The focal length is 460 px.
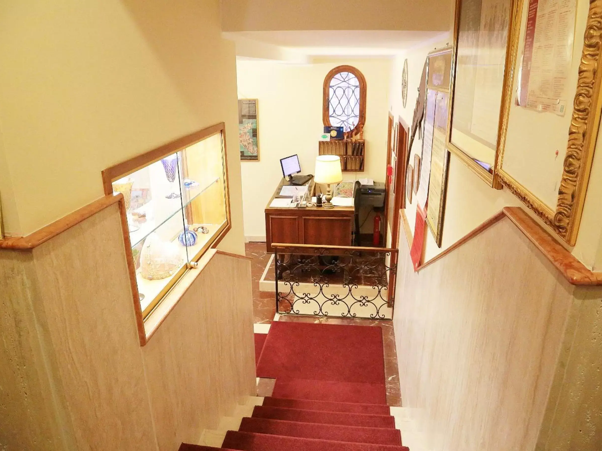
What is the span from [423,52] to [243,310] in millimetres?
2498

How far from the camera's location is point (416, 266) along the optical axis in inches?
140

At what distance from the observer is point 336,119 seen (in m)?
7.50

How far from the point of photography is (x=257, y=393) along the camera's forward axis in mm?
4121

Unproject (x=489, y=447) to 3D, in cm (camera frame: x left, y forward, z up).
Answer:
(-66, 158, -77)

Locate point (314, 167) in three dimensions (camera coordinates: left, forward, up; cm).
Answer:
(-24, 776, 98)

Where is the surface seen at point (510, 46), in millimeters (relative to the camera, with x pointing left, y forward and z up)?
(-700, 1516, 597)

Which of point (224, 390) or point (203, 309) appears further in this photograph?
point (224, 390)

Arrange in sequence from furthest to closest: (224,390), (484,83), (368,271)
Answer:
1. (368,271)
2. (224,390)
3. (484,83)

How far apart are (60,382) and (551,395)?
1323 millimetres

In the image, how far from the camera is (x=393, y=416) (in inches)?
139

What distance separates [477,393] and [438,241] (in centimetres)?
116

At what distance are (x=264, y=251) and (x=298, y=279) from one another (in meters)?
1.47

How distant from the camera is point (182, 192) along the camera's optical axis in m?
2.33

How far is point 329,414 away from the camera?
348cm

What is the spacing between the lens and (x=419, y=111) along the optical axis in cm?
374

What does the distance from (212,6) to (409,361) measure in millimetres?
2952

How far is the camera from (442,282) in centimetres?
258

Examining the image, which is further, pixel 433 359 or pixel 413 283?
pixel 413 283

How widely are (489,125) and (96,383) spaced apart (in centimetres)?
166

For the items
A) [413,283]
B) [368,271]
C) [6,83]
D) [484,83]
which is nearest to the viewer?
[6,83]

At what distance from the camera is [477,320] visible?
183 cm

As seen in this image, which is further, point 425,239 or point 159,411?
point 425,239
